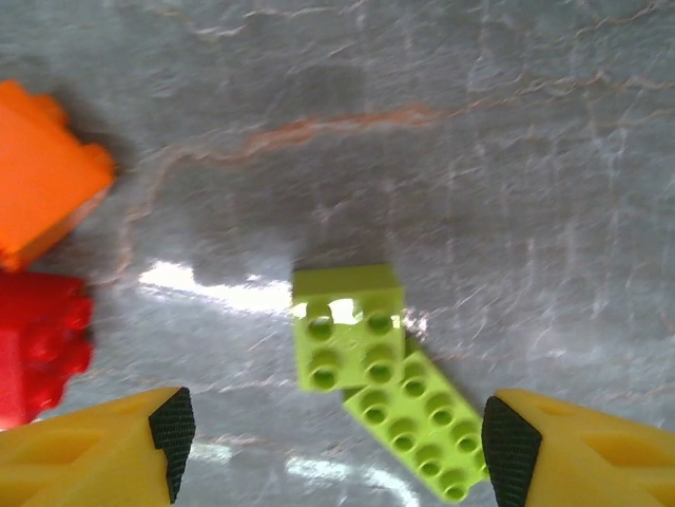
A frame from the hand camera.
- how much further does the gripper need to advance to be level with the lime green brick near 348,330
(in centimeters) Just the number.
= 2.7
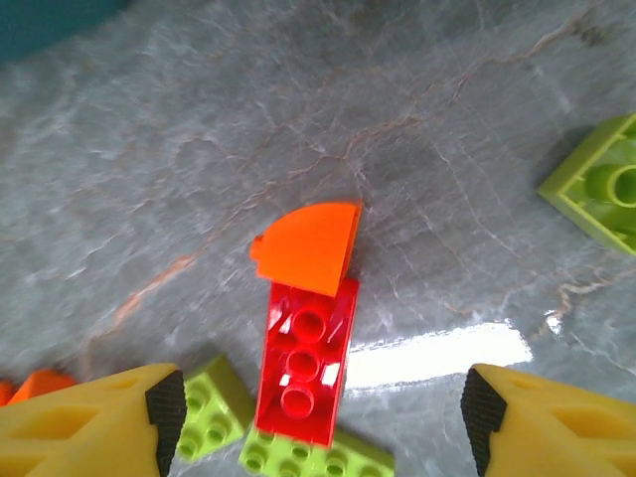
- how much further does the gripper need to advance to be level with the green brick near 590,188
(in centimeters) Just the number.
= 4.9
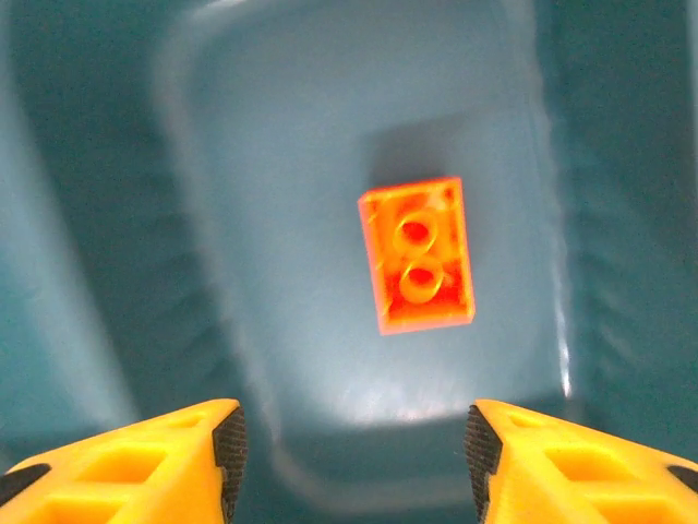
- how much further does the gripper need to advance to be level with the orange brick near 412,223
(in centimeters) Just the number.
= 6.9
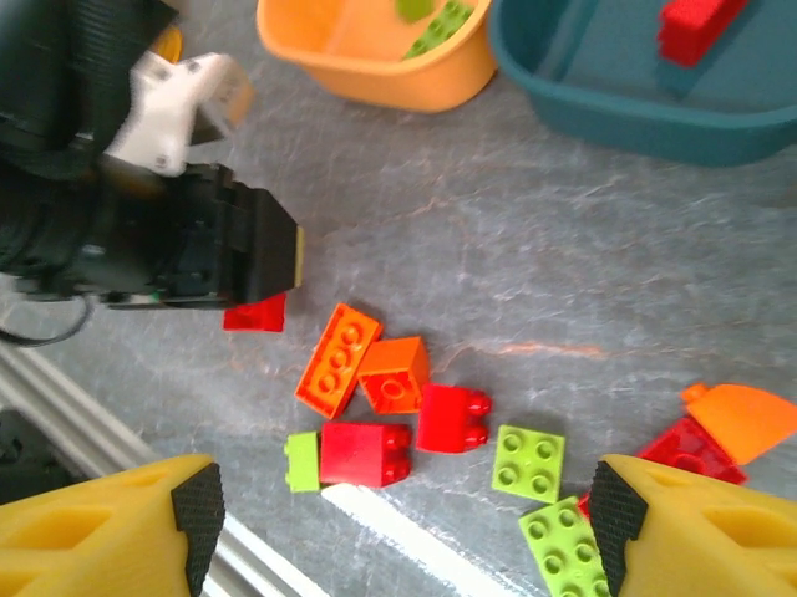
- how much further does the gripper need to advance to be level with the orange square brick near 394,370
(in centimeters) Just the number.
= 14.7
